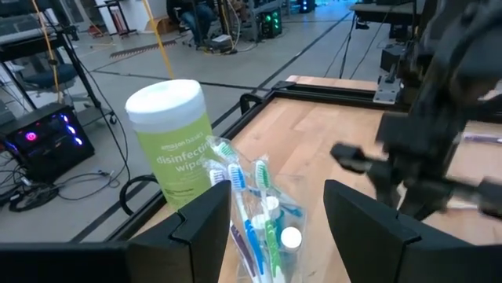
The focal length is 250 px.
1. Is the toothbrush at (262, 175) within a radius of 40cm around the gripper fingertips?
Yes
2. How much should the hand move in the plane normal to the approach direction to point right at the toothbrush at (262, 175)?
0.1cm left / 6.8cm down
